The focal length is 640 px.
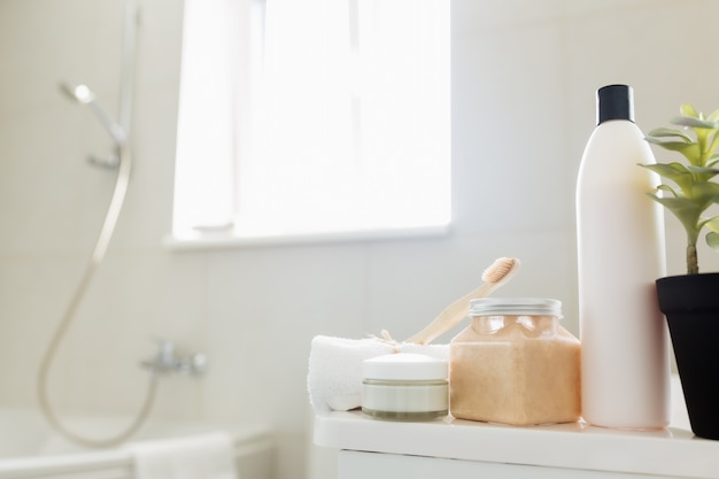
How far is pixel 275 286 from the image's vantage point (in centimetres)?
152

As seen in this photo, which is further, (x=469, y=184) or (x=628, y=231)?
(x=469, y=184)

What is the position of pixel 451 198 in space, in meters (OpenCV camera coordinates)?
(0.20, -0.09, 1.37)

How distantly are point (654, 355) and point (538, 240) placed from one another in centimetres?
82

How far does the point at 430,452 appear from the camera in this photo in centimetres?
46

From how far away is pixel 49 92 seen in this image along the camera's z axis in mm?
1942

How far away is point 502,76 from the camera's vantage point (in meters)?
1.35

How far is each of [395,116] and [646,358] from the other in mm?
1165

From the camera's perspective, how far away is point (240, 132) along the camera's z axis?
1712mm

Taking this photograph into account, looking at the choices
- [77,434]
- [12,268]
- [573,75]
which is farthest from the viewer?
[12,268]

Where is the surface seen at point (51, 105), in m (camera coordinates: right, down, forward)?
(-0.93, -0.40, 1.93)

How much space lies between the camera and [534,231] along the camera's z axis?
128cm

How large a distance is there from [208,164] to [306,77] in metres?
0.35

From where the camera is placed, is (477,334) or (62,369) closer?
(477,334)

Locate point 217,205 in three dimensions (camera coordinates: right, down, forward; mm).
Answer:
(-374, -91, 1688)

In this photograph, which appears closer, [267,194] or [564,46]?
[564,46]

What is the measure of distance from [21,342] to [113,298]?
1.19ft

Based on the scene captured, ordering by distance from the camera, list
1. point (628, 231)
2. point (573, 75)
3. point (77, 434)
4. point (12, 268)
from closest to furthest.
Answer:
point (628, 231) → point (573, 75) → point (77, 434) → point (12, 268)

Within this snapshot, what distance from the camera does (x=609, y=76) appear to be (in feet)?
4.11

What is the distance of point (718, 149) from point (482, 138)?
1.44 feet

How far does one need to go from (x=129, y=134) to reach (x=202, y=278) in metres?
0.49

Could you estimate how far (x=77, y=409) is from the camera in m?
1.70

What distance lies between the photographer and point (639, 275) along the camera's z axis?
1.56ft
